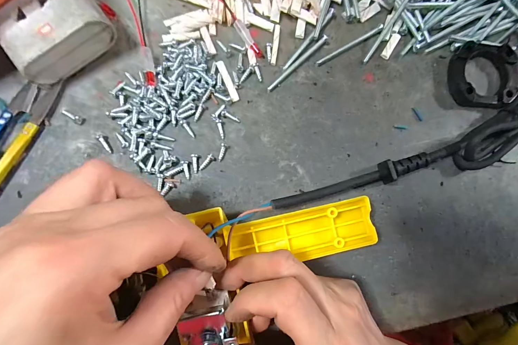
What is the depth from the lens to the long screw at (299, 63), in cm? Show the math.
Edges: (268, 91), (327, 36)
Real size across the line of sight ≈ 6.2 cm
Size in pixels = √((327 - 268)² + (91 - 36)²) = 81 px
Focal length ≈ 270 px
Distance = focal length · real size / size in pixels = 270 · 6.2 / 81 = 20.7 cm
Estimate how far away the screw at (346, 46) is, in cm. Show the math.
Edges: (316, 65), (383, 26)
Real size across the line of sight ≈ 6.0 cm
Size in pixels = √((383 - 316)² + (65 - 26)²) = 78 px
Distance = focal length · real size / size in pixels = 270 · 6.0 / 78 = 20.8 cm
